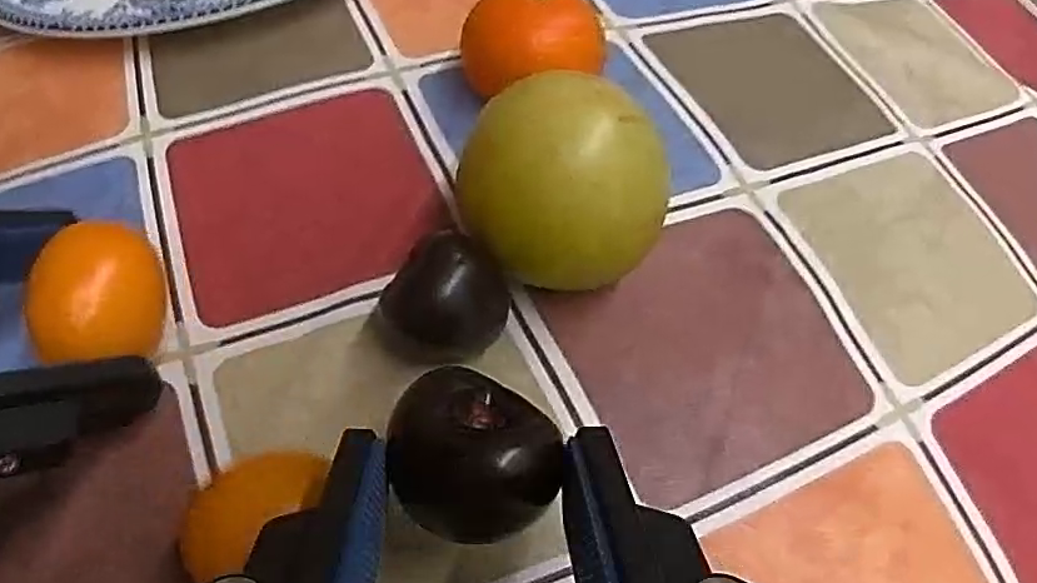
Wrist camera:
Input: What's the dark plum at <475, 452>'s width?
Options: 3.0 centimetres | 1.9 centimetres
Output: 3.0 centimetres
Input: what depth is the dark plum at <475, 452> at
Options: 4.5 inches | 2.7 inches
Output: 4.5 inches
